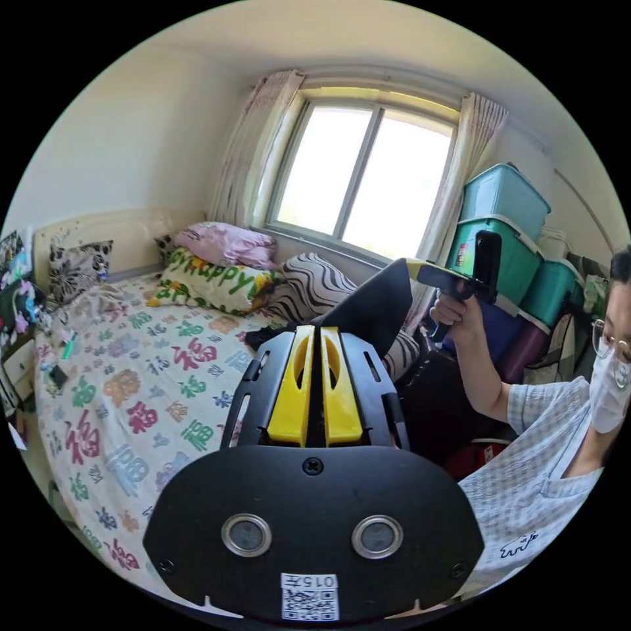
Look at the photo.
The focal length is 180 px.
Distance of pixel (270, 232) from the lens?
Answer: The depth is 1629 millimetres.
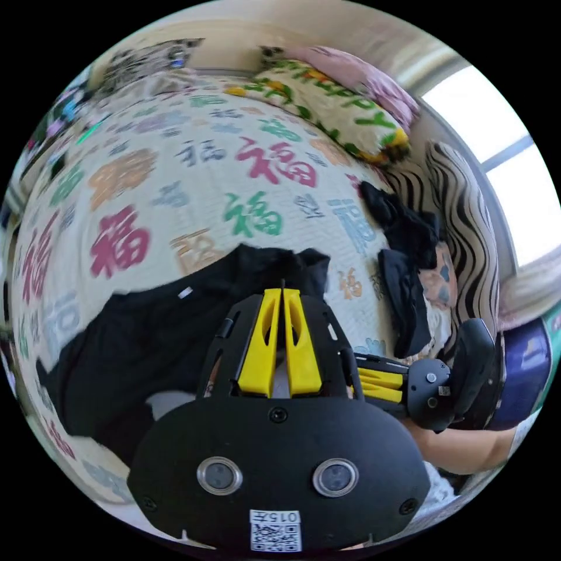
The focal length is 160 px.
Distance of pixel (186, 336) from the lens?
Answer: The depth is 210 millimetres.
